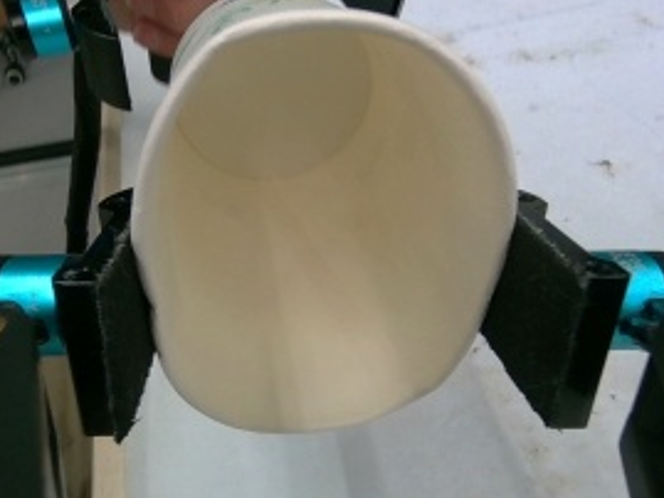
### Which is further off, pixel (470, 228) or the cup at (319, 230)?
It's the cup at (319, 230).

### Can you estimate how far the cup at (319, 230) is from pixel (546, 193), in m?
They're about 0.191 metres apart.

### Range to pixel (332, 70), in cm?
Roughly 12.6 centimetres.

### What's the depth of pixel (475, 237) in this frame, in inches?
Its depth is about 3.8 inches.

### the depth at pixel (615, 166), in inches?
11.7 inches or so.

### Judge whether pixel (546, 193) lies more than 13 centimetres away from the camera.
Yes

